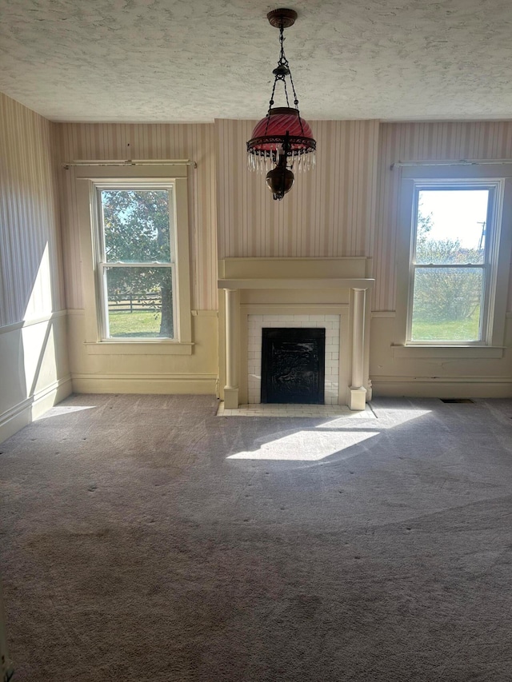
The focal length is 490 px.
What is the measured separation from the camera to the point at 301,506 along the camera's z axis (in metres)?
2.91

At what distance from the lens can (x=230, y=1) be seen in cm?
247

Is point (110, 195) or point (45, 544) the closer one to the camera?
point (45, 544)

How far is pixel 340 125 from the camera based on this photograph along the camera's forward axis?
15.1 ft

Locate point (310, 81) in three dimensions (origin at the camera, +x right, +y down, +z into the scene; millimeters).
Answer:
(402, -1902, 3627)

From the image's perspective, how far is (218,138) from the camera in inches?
182

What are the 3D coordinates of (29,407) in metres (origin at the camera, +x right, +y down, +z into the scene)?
(-2.01, 0.59, 4.38)

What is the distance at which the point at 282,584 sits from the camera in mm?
2217

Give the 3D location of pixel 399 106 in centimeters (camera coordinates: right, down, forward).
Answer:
(123, -201, 424)

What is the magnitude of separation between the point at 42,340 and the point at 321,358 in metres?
2.67

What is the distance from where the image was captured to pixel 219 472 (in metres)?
3.36

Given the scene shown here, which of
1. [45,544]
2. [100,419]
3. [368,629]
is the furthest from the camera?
[100,419]

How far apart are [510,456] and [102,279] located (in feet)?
13.4

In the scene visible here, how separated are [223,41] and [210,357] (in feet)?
10.0

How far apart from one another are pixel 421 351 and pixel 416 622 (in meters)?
3.44

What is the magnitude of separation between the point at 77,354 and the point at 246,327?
1.86m

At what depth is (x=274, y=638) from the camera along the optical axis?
6.28 feet

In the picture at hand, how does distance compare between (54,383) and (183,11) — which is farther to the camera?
(54,383)

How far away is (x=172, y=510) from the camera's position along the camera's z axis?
2.87 m

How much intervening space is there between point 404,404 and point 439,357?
66cm

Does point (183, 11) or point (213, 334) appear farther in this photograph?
point (213, 334)

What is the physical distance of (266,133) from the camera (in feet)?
8.27

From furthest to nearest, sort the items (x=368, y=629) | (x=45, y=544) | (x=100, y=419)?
1. (x=100, y=419)
2. (x=45, y=544)
3. (x=368, y=629)
